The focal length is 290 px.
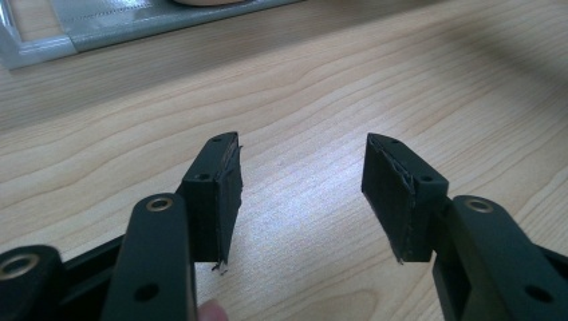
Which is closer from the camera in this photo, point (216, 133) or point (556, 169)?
point (216, 133)

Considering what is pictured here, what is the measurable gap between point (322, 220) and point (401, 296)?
0.05 m

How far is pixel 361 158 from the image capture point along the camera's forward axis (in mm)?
163

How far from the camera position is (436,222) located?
0.08 meters

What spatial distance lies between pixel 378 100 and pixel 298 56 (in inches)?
2.46

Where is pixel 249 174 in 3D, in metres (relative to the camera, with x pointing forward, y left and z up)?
(0.147, 0.017, -0.007)

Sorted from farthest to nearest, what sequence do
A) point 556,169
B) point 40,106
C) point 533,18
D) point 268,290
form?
point 533,18
point 556,169
point 40,106
point 268,290

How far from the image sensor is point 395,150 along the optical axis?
9.3 cm

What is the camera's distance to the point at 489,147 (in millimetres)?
181

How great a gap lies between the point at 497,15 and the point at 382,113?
0.20 m

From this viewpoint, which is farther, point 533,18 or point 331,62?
point 533,18

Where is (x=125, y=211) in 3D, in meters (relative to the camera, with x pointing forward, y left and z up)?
(0.129, 0.070, -0.023)

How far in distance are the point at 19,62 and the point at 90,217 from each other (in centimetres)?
10.5

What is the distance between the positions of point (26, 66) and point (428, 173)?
21.0 centimetres

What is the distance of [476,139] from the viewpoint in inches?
7.18

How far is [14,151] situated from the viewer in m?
0.14

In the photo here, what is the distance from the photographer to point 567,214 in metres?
0.16

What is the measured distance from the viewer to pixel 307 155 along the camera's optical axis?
0.520 feet

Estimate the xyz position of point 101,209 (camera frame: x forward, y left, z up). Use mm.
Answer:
(128, 81, -22)

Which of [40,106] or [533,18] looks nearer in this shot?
[40,106]

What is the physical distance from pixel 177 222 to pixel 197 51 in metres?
0.15

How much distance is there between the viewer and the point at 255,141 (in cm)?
15.9

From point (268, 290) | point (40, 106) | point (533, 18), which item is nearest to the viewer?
point (268, 290)
